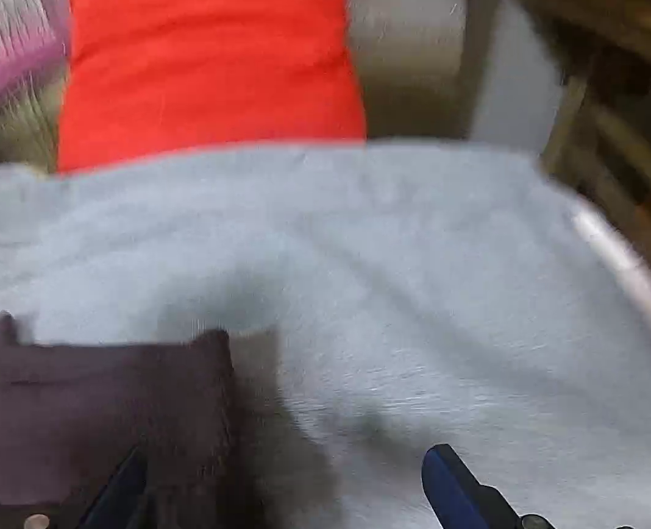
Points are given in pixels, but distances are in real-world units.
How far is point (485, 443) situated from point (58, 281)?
0.987ft

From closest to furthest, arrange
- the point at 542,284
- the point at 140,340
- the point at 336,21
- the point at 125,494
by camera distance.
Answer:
the point at 125,494
the point at 140,340
the point at 542,284
the point at 336,21

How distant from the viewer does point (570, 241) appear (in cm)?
26.5

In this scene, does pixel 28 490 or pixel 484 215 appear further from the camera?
pixel 484 215

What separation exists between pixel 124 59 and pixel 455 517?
0.516 meters

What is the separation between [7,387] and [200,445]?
133 millimetres

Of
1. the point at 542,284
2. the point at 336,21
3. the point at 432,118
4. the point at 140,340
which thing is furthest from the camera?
the point at 432,118

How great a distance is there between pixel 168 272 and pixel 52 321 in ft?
0.299

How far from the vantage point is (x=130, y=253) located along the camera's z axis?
0.246m

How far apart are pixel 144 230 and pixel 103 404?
149 millimetres

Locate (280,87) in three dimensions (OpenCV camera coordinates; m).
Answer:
(-0.043, -0.194, 0.373)

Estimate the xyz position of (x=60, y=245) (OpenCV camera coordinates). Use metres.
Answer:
(-0.224, -0.026, 0.262)

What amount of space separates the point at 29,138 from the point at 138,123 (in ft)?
1.443

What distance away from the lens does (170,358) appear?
0.582 ft

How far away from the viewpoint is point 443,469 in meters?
0.090

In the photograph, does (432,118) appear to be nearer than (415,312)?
No

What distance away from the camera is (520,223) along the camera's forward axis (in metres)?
0.275

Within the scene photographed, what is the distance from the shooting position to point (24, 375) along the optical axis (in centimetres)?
16.4

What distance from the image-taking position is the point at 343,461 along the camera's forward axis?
149 mm

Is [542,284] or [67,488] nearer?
[67,488]

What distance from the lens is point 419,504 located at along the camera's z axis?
136 millimetres

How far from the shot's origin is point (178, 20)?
1.188 ft

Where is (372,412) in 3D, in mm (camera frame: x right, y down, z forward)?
(23, 69, 167)
